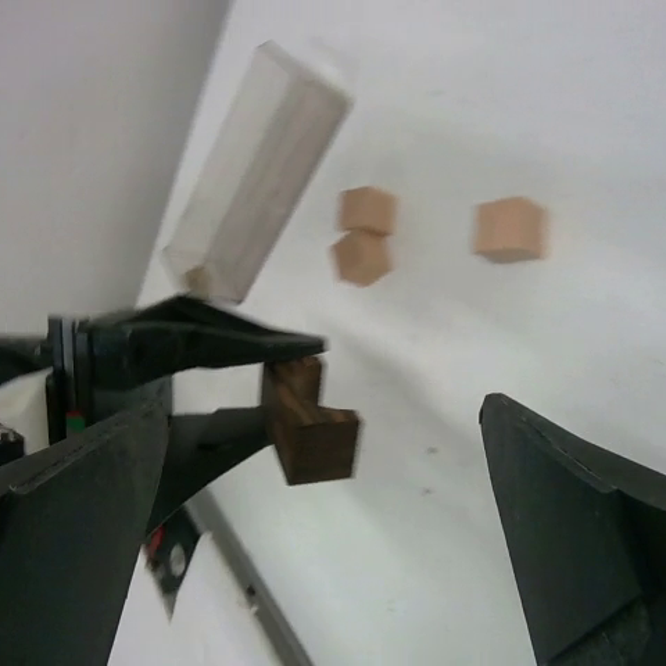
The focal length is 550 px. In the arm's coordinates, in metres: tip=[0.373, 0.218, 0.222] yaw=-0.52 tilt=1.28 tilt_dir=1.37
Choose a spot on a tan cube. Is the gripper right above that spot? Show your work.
Tan cube: at (511, 225)
Where the gripper would land: (613, 440)
Error right in the image ≈ -0.025 m
Error up in the image ≈ 0.117 m
Image right, in the arm's axes = (cos(yaw), sin(yaw)) = (cos(-0.52), sin(-0.52)) = (0.868, -0.497)
Image up, in the arm's axes = (-sin(yaw), cos(yaw)) = (0.497, 0.868)
Move = error right × image right + error up × image up = -0.025 × (0.868, -0.497) + 0.117 × (0.497, 0.868) = (0.036, 0.114) m
New position = tip + move = (0.373, 0.218) + (0.036, 0.114) = (0.409, 0.332) m
Length of the move = √(0.036² + 0.114²) = 0.120 m
Lined up (within 0.02 m)? 0.120 ≥ 0.02, so no
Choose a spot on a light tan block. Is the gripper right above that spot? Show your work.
Light tan block: at (365, 207)
Where the gripper would land: (613, 440)
Error right in the image ≈ -0.136 m
Error up in the image ≈ 0.173 m
Image right, in the arm's axes = (cos(yaw), sin(yaw)) = (cos(-0.52), sin(-0.52)) = (0.868, -0.497)
Image up, in the arm's axes = (-sin(yaw), cos(yaw)) = (0.497, 0.868)
Move = error right × image right + error up × image up = -0.136 × (0.868, -0.497) + 0.173 × (0.497, 0.868) = (-0.032, 0.218) m
New position = tip + move = (0.373, 0.218) + (-0.032, 0.218) = (0.341, 0.436) m
Length of the move = √((-0.032)² + 0.218²) = 0.220 m
Lined up (within 0.02 m)? 0.220 ≥ 0.02, so no
